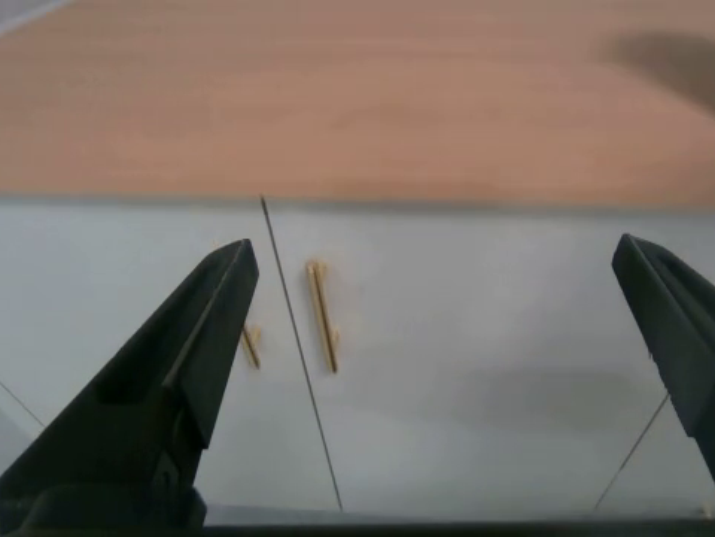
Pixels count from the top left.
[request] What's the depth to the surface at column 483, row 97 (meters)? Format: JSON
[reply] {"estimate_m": 0.442}
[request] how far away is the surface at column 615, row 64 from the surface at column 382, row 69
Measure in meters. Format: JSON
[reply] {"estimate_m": 0.261}
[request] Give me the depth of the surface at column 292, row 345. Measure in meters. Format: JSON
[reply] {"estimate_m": 0.513}
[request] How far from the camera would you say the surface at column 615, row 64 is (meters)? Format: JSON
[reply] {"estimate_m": 0.513}
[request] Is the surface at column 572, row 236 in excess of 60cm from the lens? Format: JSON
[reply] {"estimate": false}
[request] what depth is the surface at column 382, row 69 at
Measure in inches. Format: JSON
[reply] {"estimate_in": 20.1}
